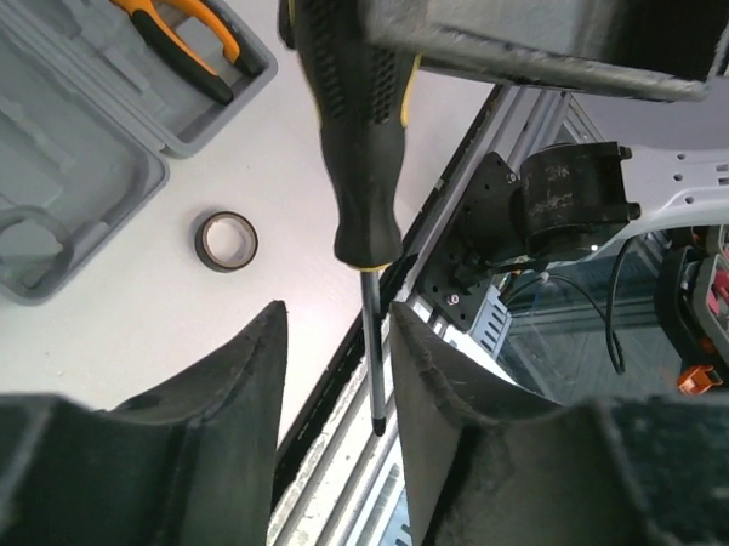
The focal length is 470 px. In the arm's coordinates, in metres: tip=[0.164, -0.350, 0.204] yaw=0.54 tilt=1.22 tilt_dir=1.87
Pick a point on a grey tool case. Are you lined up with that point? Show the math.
Grey tool case: at (26, 146)
Going straight down, the gripper lands at: (181, 352)
Gap right in the picture ≈ -0.102 m
Gap up in the picture ≈ 0.115 m
Picture right, in the arm's axes = (cos(yaw), sin(yaw)) = (cos(0.54), sin(0.54)) = (0.858, 0.514)
Picture up, in the arm's axes = (-sin(yaw), cos(yaw)) = (-0.514, 0.858)
Move = gap right × picture right + gap up × picture up = -0.102 × (0.858, 0.514) + 0.115 × (-0.514, 0.858) = (-0.147, 0.046) m
New position = tip + move = (0.164, -0.350) + (-0.147, 0.046) = (0.017, -0.304) m
Distance to move = √((-0.147)² + 0.046²) = 0.154 m
Lined up (within 0.02 m)? 0.154 ≥ 0.02, so no
